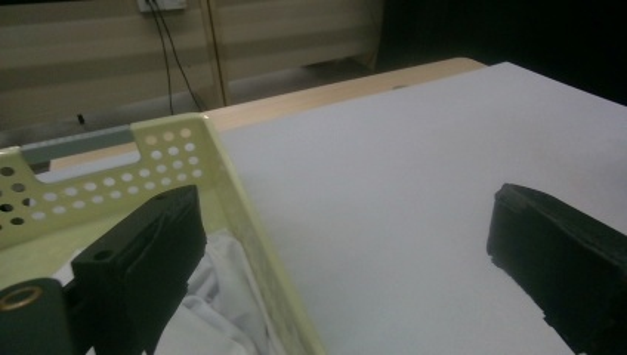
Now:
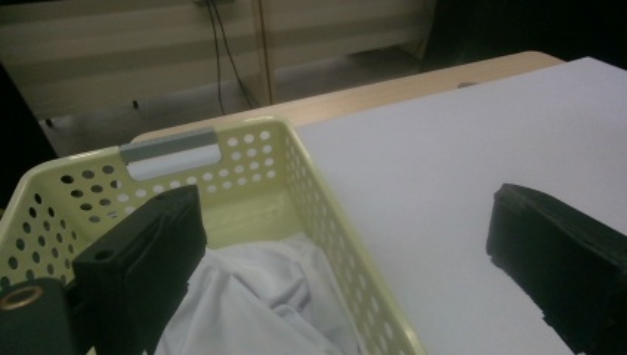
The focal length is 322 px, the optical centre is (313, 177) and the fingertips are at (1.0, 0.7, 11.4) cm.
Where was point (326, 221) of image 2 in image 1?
[241, 215]
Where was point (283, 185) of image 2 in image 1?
[210, 184]
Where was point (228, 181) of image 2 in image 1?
[150, 181]
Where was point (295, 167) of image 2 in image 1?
[216, 164]
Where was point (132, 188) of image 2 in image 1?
[39, 192]
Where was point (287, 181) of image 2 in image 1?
[214, 179]
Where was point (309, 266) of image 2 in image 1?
[222, 257]
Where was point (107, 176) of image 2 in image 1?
[6, 179]
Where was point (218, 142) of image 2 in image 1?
[135, 141]
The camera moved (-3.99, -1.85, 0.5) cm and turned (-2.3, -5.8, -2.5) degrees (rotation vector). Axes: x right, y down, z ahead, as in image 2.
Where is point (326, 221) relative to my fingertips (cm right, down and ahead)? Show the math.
In image 1: (241, 215)
Lens distortion: small
With the camera's turn undone = (241, 215) rotated by (2.3, 5.8, 2.5) degrees = (274, 199)
Parallax in x = 274 - 326 = -52 px
Pixels from centre = 274 - 313 = -39 px
Depth = (focal length × move right - pixels from centre × move ahead) / parallax = (322 × (-3.99) - (-39) × 0.5) / (-52) = (-1284.78 - (-19.5)) / (-52) = -1265.28 / (-52) = 24.3 cm
Right of the camera = (x - centre x) × depth / focal length = (326 - 313) × 24.3 / 322 = 1.0 cm
Down from the camera = (y - centre y) × depth / focal length = (221 - 177) × 24.3 / 322 = 3.3 cm
Offset = (right, down, depth) - fingertips = (1.0, 3.3, 24.3) - (1.0, 0.7, 11.4) = (0.0, 2.6, 12.9) cm
If I closed now, would that point be between the fingertips? no
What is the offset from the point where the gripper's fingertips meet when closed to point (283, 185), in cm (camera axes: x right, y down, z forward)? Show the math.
In image 1: (210, 184)
Lens distortion: small
With the camera's turn undone = (210, 184) rotated by (2.3, 5.8, 2.5) degrees = (245, 167)
Parallax in x = 245 - 283 = -38 px
Pixels from centre = 245 - 313 = -68 px
Depth = (focal length × move right - pixels from centre × move ahead) / parallax = (322 × (-3.99) - (-68) × 0.5) / (-38) = (-1284.78 - (-34)) / (-38) = -1250.78 / (-38) = 32.9 cm
Right of the camera = (x - centre x) × depth / focal length = (283 - 313) × 32.9 / 322 = -3.1 cm
Down from the camera = (y - centre y) × depth / focal length = (185 - 177) × 32.9 / 322 = 0.8 cm
Offset = (right, down, depth) - fingertips = (-3.1, 0.8, 32.9) - (1.0, 0.7, 11.4) = (-4.1, 0.1, 21.5) cm
If I closed now, would that point be between the fingertips? no
